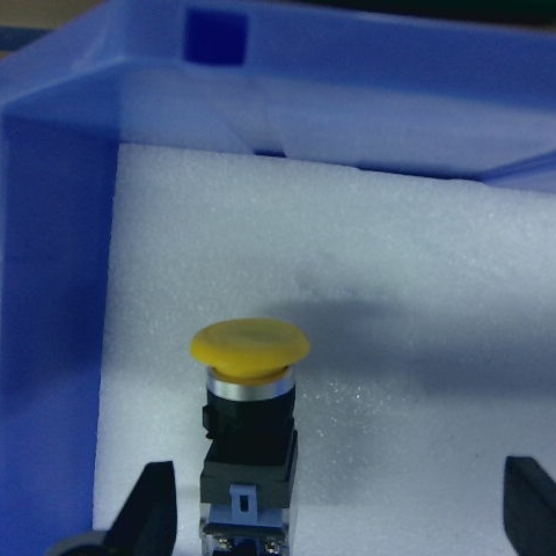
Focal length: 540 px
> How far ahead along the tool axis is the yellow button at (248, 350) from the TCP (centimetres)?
1.2 cm or so.
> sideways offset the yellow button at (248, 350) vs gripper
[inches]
It comes to 1.1 in to the left.
